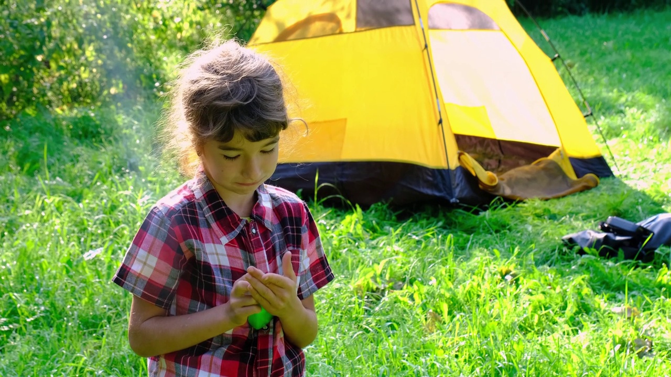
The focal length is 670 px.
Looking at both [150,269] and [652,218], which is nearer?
[150,269]

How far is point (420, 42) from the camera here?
392 cm

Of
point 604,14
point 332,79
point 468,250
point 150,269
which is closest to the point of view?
point 150,269

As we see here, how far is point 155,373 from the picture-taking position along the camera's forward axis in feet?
4.61

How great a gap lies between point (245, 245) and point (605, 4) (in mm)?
12083

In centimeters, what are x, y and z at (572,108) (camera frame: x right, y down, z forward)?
(159, -54, 451)

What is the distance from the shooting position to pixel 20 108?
5.57 meters

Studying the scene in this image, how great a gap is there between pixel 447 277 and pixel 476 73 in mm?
2351

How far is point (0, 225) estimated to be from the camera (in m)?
3.29

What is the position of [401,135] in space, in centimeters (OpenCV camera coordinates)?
(38, -31, 393)

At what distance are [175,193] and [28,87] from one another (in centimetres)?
474

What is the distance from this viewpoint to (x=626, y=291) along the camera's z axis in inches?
106

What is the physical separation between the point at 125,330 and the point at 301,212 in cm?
122

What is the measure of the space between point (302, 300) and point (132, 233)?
1.93 meters

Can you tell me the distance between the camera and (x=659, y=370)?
7.12 ft

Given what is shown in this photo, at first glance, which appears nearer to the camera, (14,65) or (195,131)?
(195,131)

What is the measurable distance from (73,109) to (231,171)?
4.89 metres

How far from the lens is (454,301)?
268 cm

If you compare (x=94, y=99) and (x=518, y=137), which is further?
(x=94, y=99)

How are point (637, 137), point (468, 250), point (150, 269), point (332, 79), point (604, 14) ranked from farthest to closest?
point (604, 14) > point (637, 137) > point (332, 79) > point (468, 250) > point (150, 269)

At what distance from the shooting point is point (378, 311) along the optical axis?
2.62 metres

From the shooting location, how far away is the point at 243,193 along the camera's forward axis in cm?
141

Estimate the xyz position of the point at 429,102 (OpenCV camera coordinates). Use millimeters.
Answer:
(539, -497, 3883)
